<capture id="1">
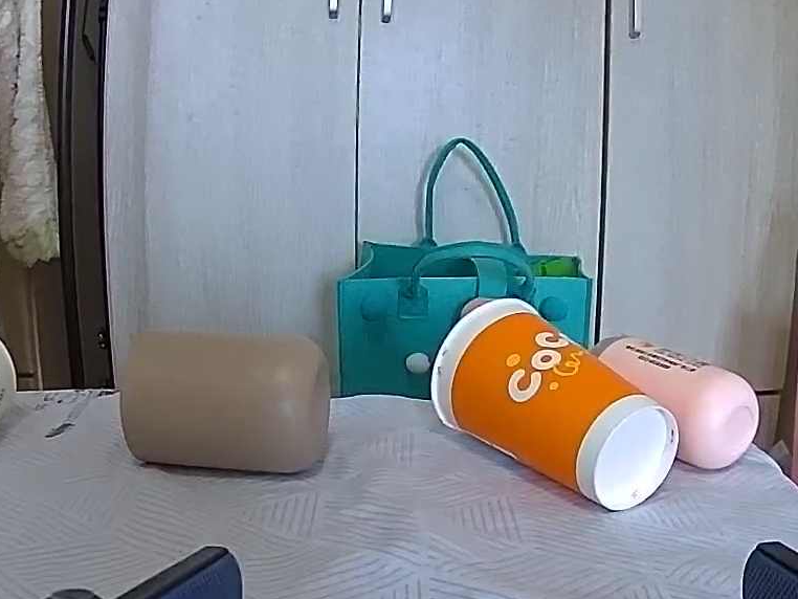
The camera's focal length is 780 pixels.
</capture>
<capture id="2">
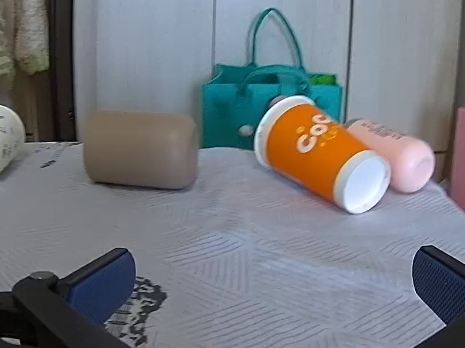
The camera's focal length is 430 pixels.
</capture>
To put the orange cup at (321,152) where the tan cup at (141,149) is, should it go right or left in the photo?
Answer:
left
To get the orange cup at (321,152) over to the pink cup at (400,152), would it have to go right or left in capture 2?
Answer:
right
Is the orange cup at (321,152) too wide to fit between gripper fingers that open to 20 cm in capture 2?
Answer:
no
